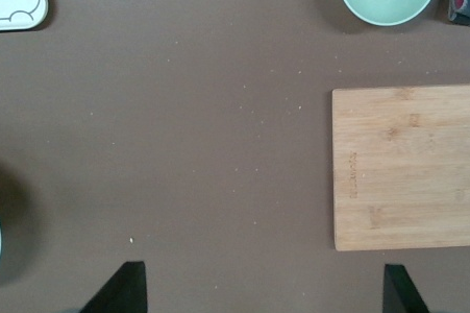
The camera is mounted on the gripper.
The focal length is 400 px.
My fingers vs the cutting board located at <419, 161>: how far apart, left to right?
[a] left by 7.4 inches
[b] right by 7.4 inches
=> [b]
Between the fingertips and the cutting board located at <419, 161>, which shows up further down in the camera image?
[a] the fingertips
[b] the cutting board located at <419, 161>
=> [a]
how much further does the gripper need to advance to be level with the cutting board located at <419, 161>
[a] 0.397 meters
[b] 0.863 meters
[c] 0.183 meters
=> [a]
